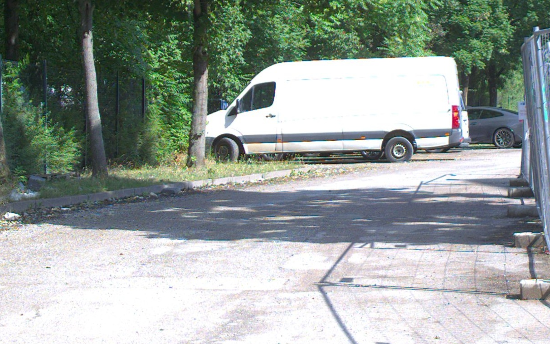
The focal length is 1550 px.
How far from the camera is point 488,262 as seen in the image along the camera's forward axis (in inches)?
558

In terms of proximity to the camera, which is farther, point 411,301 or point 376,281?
point 376,281

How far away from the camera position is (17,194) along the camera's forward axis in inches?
802

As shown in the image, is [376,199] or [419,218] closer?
[419,218]

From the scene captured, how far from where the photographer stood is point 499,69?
68804 mm

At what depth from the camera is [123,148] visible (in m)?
32.1

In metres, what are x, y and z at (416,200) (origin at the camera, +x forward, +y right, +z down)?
(21.61, 1.96, 0.39)

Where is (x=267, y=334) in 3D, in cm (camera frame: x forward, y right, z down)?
(1044, -5, 108)

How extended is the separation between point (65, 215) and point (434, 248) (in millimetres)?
6101

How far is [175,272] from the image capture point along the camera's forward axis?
1396cm

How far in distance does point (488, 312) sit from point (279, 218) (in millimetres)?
7824

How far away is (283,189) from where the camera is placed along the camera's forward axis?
24.7m

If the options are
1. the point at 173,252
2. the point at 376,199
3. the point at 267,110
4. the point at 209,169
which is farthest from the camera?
the point at 267,110

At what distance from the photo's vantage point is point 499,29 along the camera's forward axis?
208 ft

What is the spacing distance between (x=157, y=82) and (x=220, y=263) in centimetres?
2203

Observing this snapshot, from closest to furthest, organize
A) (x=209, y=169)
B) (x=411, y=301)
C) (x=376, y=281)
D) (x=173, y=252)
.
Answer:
(x=411, y=301)
(x=376, y=281)
(x=173, y=252)
(x=209, y=169)

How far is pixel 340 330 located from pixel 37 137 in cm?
1577

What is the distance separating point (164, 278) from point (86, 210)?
710cm

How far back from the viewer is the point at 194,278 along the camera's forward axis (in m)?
13.5

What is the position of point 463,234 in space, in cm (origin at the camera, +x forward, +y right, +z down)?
(1672, 202, 66)

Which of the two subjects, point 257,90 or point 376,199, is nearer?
point 376,199

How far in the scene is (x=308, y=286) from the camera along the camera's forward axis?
13.0m

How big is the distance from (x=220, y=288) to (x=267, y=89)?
88.8 ft
